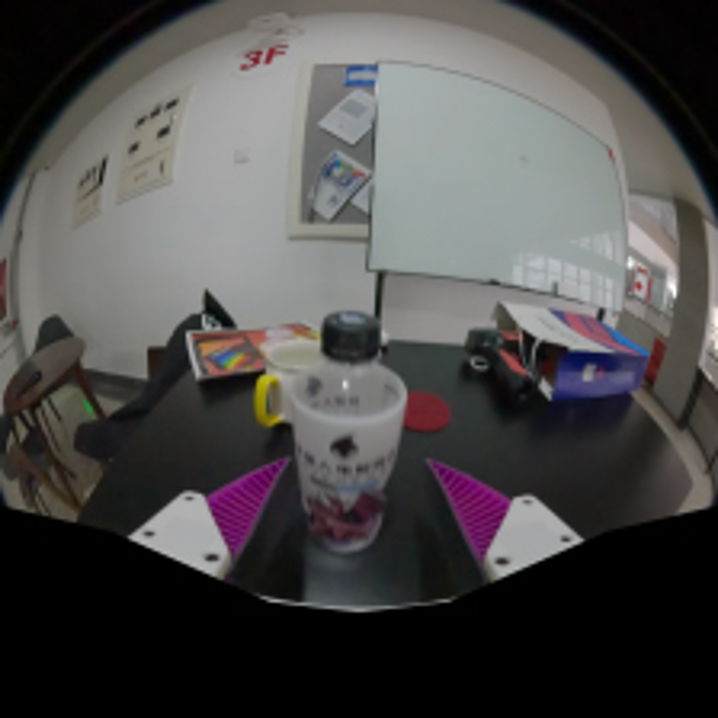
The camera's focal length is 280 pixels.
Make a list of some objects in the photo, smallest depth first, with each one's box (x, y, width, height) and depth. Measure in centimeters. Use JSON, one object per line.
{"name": "white cup", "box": [292, 362, 115, 193], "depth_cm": 12.8}
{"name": "white cup", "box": [253, 340, 71, 86], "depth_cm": 35.6}
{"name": "red round coaster", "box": [404, 391, 48, 42], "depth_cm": 38.2}
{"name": "black handheld device", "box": [465, 327, 70, 70], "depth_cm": 48.3}

